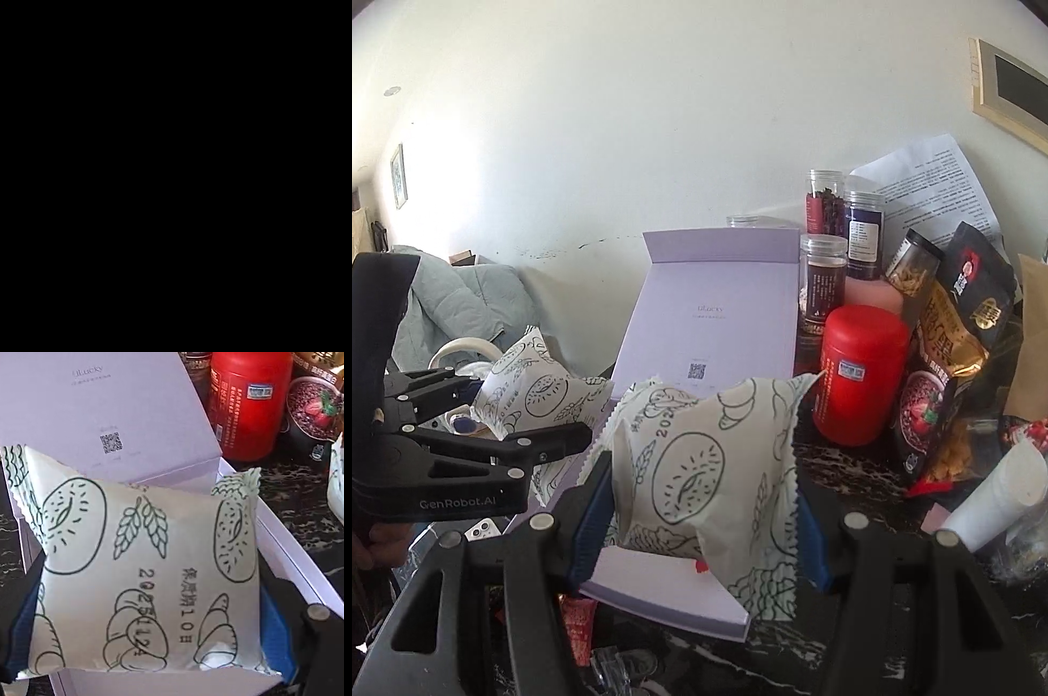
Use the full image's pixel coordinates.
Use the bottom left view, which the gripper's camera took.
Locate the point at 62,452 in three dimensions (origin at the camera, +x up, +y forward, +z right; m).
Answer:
(0.069, 0.294, -0.108)

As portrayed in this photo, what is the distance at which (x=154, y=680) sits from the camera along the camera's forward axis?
247 mm

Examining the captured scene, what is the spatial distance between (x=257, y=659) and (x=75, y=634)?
54mm

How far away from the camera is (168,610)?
82 millimetres

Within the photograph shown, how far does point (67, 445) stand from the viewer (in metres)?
0.296

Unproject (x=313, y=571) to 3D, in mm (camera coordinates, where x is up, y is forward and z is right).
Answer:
(-46, 256, 122)

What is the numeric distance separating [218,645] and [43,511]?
6.2 cm

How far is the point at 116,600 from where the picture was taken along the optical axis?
80 millimetres

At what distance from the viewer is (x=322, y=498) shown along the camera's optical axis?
380 mm

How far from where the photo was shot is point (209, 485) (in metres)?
0.364

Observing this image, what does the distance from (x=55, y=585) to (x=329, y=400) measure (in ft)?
1.262

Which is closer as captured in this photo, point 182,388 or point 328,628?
point 328,628

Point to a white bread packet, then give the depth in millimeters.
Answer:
(146, 571), 82 millimeters

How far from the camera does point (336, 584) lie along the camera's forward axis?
12.00 inches

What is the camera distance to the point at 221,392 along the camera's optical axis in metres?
0.353

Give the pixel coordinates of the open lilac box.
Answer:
(105,400)

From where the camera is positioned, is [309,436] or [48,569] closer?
[48,569]

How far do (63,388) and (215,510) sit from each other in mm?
284

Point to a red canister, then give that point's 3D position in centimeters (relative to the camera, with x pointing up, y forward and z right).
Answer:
(249,395), at (14.4, 33.5, 9.1)

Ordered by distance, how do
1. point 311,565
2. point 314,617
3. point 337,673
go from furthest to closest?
1. point 311,565
2. point 314,617
3. point 337,673
